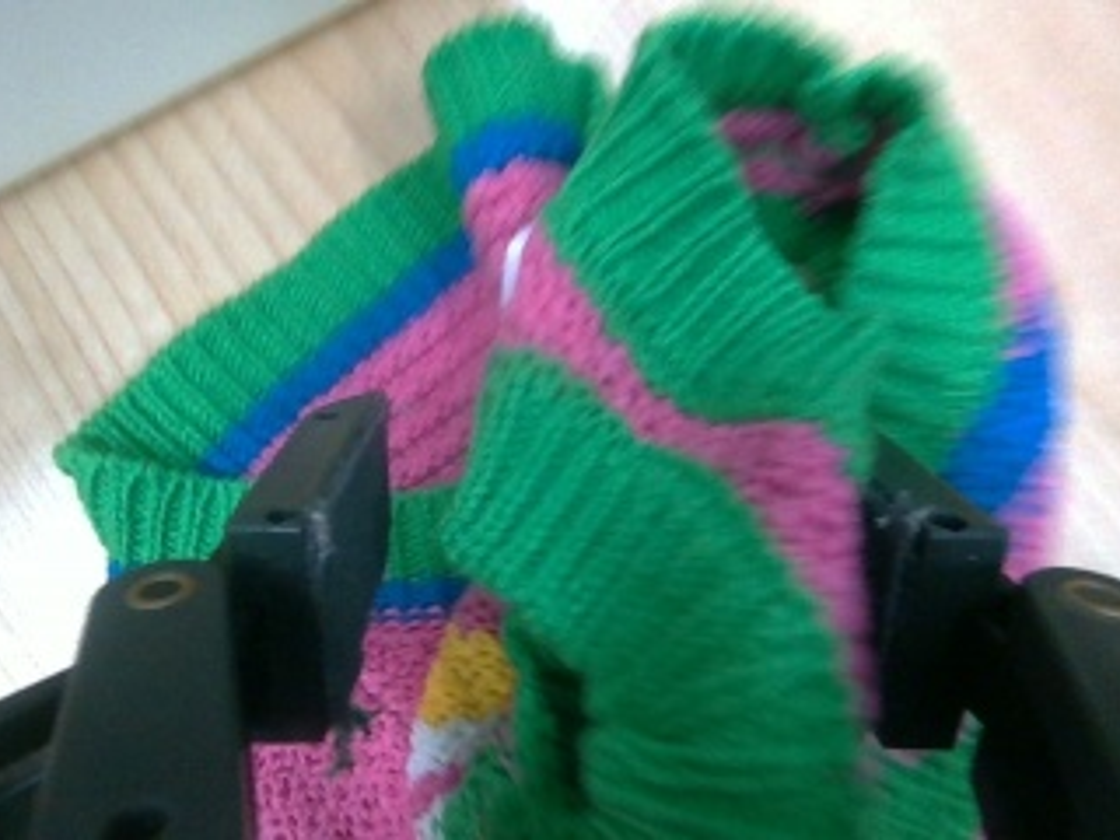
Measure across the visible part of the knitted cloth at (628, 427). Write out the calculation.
Actual size ≈ 14.9 cm
Endpoints: (82, 427), (1051, 427)
Size in the image = 1051 - 82 = 969 px
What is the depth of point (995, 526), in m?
0.069
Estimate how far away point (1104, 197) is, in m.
0.158
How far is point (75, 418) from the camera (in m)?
0.133
